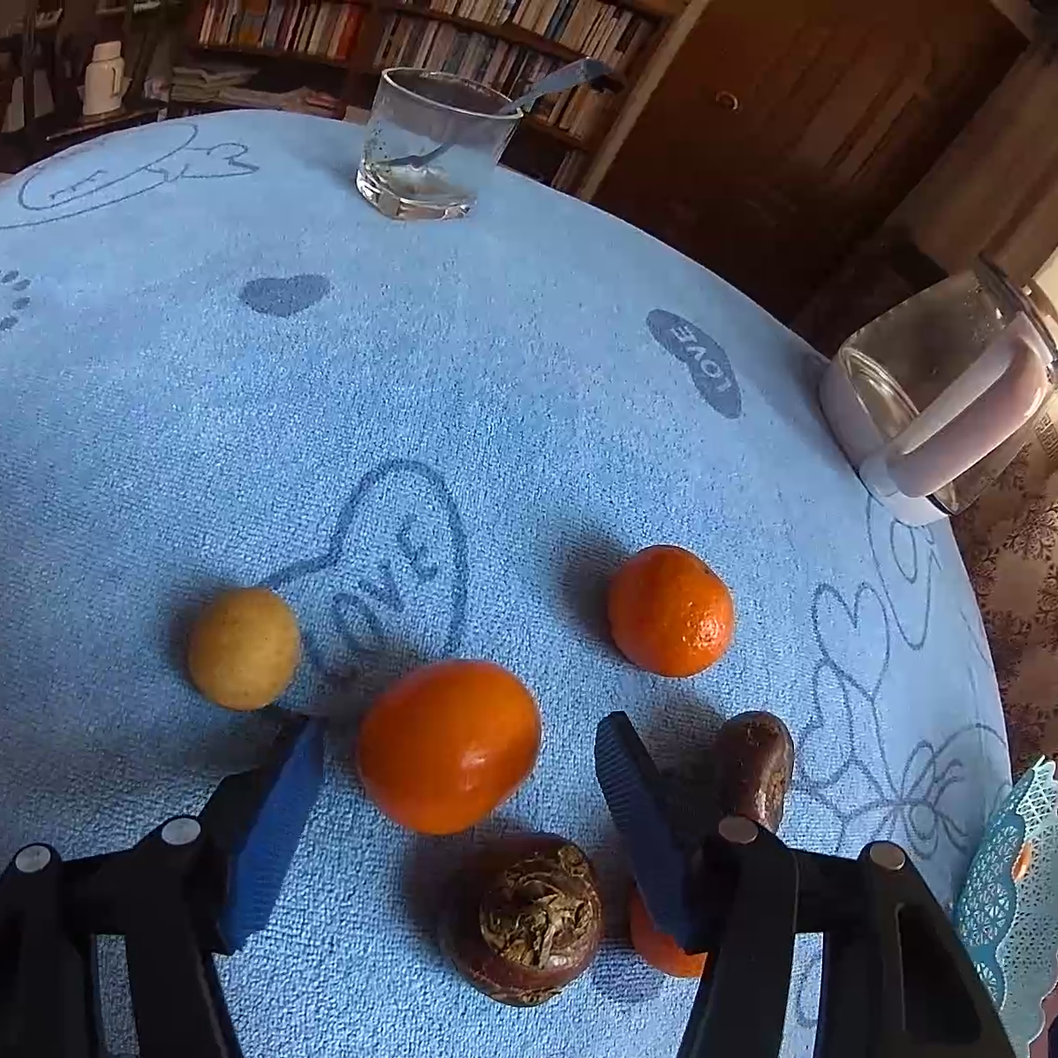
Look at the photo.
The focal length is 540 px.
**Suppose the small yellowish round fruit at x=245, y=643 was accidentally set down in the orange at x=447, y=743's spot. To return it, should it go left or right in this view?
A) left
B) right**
A)

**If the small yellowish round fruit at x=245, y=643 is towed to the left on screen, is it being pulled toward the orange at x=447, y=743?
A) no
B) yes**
A)

